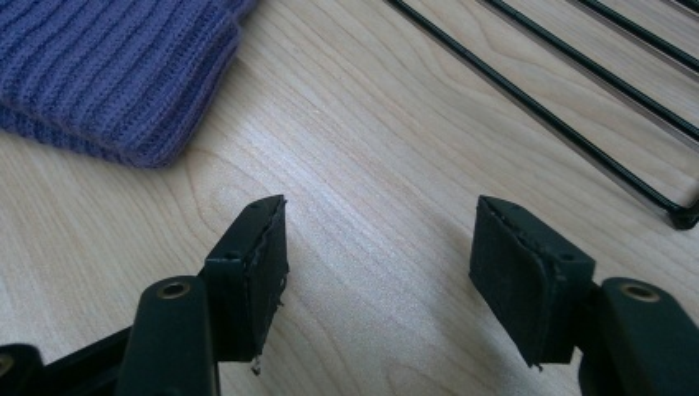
### Can you tell how far the spot at (427, 180) is from the camera?
A) 192 mm
B) 123 mm
B) 123 mm

### Depth reading at the spot at (122, 71)?
A) 56 mm
B) 78 mm
C) 110 mm
D) 155 mm
C) 110 mm

### Depth to the spot at (315, 360), please.
A) 70 mm
B) 102 mm
B) 102 mm

### I'd like the distance from the camera to the spot at (599, 63).
A) 313 mm
B) 211 mm
C) 142 mm
C) 142 mm

